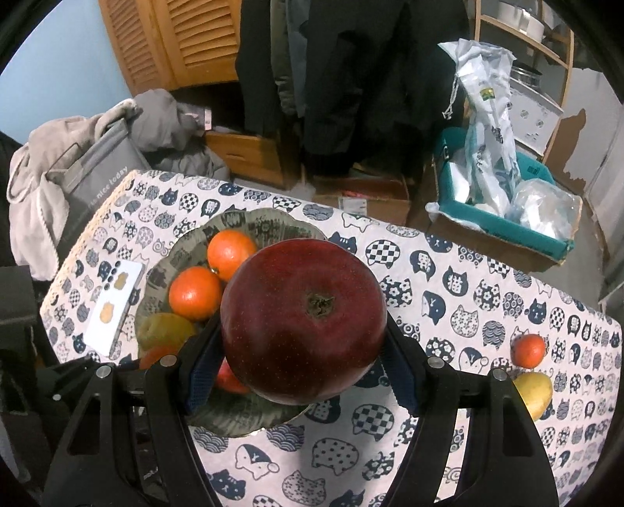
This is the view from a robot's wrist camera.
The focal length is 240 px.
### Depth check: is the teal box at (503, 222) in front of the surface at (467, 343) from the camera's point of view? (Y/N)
N

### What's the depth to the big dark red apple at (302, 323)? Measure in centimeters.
7.0

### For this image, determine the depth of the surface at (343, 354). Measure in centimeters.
7.2

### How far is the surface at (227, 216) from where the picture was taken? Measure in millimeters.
324

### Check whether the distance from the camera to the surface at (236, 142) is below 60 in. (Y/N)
Y

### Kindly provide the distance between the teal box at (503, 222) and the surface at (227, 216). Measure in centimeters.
45.4

